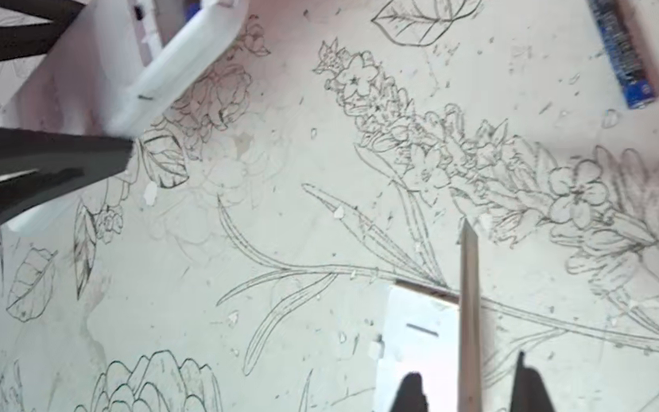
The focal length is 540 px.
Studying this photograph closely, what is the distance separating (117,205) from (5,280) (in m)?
0.121

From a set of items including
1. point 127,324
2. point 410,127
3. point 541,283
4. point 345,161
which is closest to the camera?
point 541,283

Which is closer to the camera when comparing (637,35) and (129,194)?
(637,35)

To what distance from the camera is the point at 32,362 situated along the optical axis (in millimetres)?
392

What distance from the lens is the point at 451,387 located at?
0.203 metres

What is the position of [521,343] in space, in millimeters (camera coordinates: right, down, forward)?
(67, 45, 187)

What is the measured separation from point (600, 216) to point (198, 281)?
0.659ft

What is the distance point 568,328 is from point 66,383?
29.4 cm

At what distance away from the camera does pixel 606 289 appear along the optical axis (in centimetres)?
16.7

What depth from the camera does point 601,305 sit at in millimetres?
169

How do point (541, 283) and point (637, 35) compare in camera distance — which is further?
point (541, 283)

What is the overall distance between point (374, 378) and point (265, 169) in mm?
103

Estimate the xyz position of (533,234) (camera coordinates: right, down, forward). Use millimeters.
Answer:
(71, 10, 184)

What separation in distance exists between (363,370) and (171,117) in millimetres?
170

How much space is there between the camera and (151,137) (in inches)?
12.99

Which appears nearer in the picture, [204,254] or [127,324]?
[204,254]

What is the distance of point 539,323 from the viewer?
0.183 meters

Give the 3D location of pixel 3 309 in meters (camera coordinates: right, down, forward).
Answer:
(-0.195, 0.054, 0.419)

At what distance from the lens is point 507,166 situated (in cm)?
18.9

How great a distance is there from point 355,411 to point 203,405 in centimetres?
8.9

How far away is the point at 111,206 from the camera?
13.82 inches

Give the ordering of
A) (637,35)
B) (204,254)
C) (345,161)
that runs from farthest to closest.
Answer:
1. (204,254)
2. (345,161)
3. (637,35)

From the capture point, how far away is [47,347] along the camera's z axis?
1.257ft
